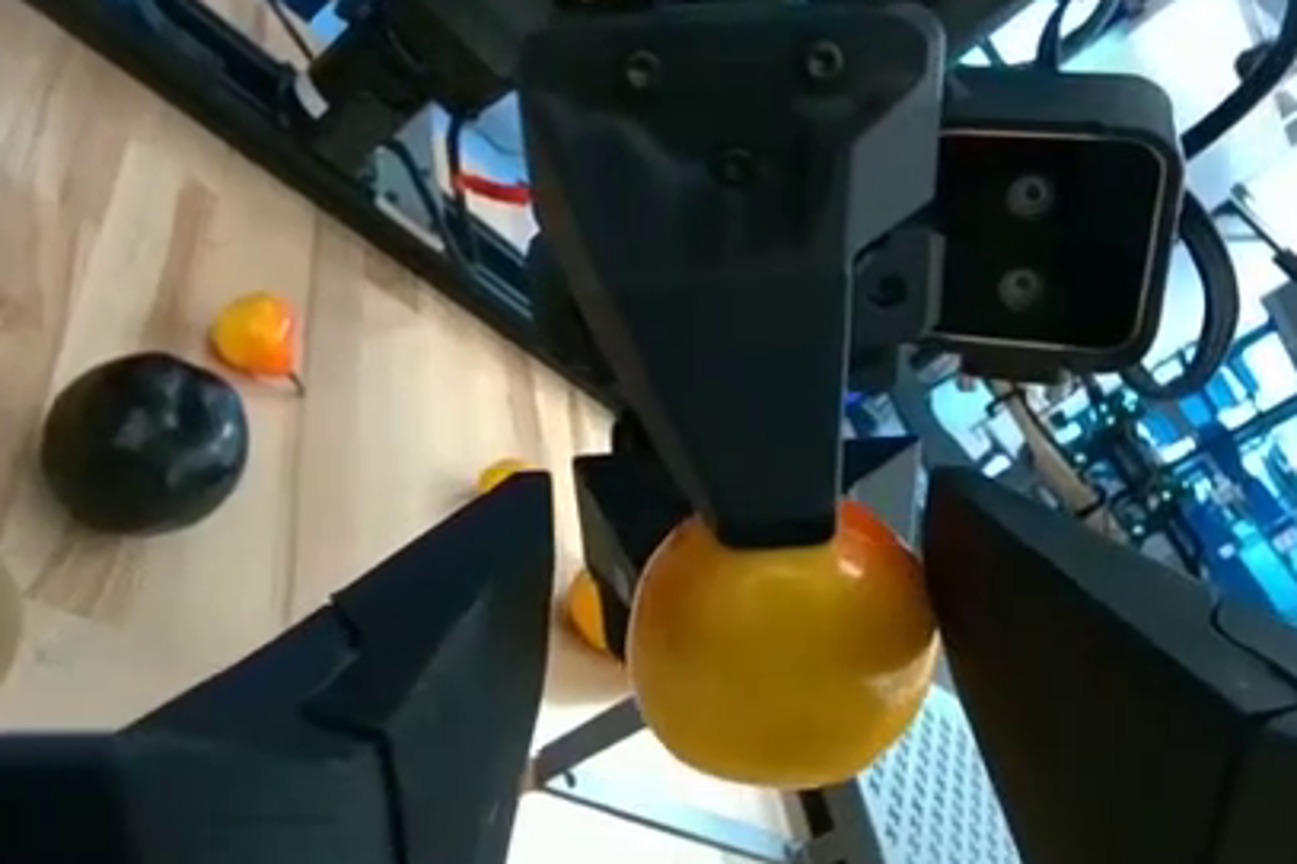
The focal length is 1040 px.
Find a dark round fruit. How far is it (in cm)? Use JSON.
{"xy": [148, 438], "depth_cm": 31.1}
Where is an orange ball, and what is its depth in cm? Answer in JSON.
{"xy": [779, 636], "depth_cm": 10.0}
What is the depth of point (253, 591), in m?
0.360
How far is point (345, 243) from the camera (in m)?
0.547
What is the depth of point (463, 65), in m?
0.500
